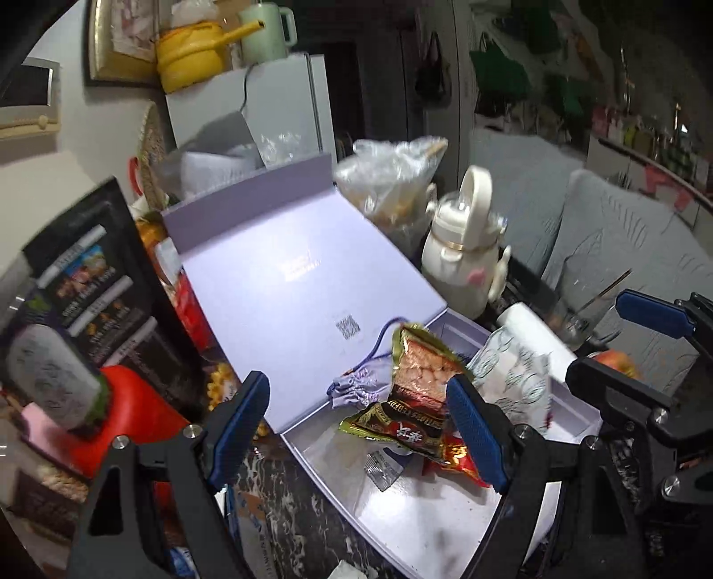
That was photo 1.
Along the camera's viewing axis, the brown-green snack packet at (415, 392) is 0.169 m out.
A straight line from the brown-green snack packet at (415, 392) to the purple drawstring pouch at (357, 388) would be 0.053 m long.
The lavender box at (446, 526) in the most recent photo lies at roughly 0.171 m from the camera.
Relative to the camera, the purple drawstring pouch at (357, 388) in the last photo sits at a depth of 0.206 m.
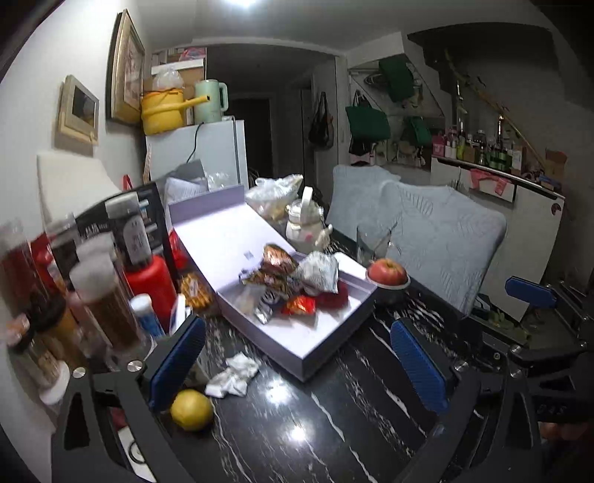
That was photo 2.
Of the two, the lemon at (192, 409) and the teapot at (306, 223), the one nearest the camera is the lemon.
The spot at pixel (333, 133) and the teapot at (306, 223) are 1.992 m apart.
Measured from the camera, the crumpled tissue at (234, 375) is 0.295 m away.
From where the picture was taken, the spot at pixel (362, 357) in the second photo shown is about 0.336 m away.
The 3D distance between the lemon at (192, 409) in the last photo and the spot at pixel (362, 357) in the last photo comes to 0.269 m.
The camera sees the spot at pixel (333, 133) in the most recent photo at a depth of 2.132 m.
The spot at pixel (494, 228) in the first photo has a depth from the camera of 0.268 m.
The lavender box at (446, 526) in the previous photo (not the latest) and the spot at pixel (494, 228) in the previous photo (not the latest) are 0.305 m apart.
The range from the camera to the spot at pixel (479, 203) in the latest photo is 1.203 m.
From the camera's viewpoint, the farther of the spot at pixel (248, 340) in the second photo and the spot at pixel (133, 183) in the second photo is the spot at pixel (133, 183) in the second photo.
